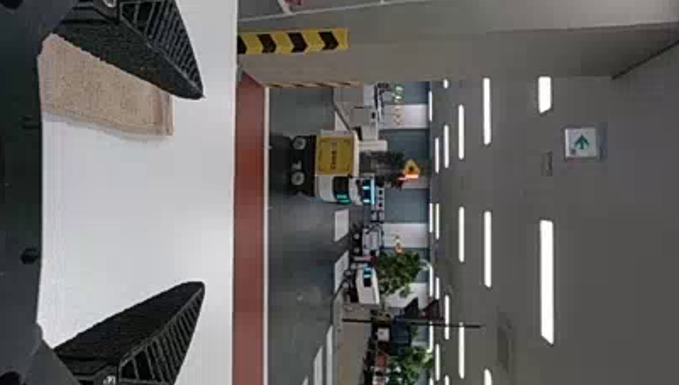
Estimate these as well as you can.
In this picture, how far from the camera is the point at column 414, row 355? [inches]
417.6 inches

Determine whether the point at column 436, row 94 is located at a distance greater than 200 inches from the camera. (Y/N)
Y

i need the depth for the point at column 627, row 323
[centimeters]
252.8 centimeters

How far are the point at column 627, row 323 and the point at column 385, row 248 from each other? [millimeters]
7550 millimeters

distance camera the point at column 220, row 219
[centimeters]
55.7 centimeters

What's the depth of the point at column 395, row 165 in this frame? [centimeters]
988.8 centimeters

